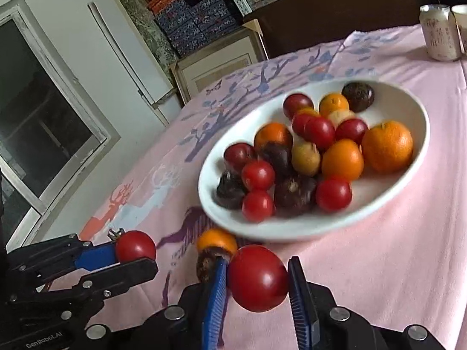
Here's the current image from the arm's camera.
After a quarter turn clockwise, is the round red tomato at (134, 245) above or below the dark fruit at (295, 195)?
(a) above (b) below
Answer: (a)
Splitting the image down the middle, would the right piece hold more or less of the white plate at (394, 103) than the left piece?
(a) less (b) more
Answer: (b)
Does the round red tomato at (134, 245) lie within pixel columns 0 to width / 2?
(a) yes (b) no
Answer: (a)
